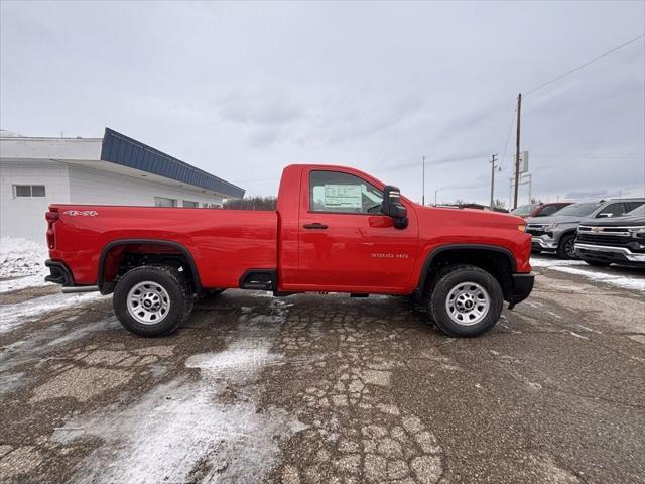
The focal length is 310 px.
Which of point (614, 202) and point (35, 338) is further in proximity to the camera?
point (614, 202)

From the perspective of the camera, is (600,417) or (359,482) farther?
(600,417)

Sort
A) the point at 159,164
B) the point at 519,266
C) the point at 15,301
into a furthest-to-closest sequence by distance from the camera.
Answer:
1. the point at 159,164
2. the point at 15,301
3. the point at 519,266

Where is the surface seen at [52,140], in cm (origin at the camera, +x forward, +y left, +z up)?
(952, 828, 311)

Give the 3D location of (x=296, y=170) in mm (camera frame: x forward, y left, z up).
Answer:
(3771, 313, 865)

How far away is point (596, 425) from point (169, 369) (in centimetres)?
350

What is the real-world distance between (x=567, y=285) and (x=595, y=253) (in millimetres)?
2265

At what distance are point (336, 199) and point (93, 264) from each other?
290 centimetres

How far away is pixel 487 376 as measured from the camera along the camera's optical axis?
2.88 metres

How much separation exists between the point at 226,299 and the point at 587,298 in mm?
6457

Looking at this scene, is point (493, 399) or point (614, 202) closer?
point (493, 399)

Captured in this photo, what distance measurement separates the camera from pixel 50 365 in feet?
9.93

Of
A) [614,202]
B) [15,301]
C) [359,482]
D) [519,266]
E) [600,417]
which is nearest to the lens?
[359,482]

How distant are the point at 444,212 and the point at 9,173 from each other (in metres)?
13.5

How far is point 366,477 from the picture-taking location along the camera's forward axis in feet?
5.76

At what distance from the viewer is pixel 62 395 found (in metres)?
2.53

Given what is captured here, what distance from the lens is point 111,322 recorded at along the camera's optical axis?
4.23 m

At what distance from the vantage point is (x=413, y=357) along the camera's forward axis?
322 cm

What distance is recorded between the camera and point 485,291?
3.65m

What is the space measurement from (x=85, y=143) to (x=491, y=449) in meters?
12.1

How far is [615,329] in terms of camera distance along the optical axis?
415 cm

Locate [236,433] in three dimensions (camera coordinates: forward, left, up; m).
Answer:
(2.11, 0.59, -1.30)

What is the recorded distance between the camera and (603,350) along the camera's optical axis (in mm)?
3480
